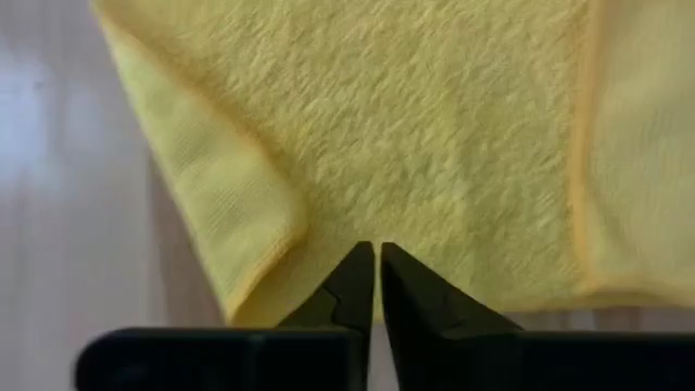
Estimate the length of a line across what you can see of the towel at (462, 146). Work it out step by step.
Actual span ~ 18.1 cm
Opposite edges: (159, 164), (630, 137)
Apparent span = sqrt((630 - 159)**2 + (164 - 137)**2) = 472 px
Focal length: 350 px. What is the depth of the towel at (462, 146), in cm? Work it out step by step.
Depth = focal length * actual span / apparent span = 350 * 18.1 / 472 = 13.4 cm
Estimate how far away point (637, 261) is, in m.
0.122
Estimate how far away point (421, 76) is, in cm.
13.7
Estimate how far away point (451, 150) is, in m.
0.134
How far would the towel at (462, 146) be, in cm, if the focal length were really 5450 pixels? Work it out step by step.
Depth = focal length * actual span / apparent span = 5450 * 18.1 / 472 = 209.0 cm
